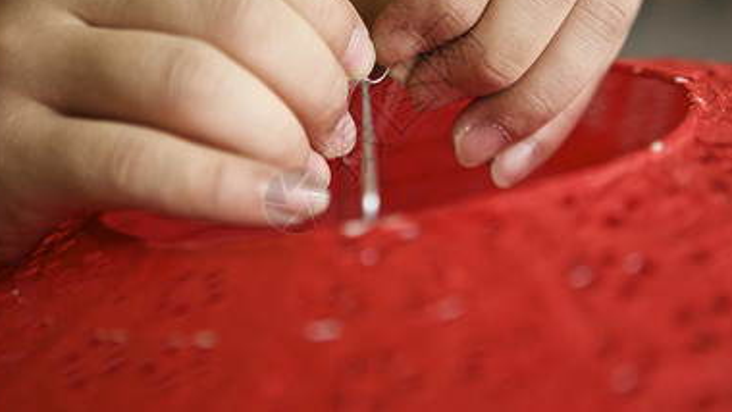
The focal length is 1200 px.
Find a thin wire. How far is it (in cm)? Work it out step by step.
Pixel: (370, 151)
Edge pixels: (368, 226), (376, 66)
Apparent size = √((376 - 368)² + (226 - 66)²) = 160 px
True size ≈ 3.3 cm
Distance from the camera = focal length · true size / apparent size = 1200 · 3.3 / 160 = 24.8 cm
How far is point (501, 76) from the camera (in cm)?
26.4
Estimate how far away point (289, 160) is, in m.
0.214
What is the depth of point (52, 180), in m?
0.215
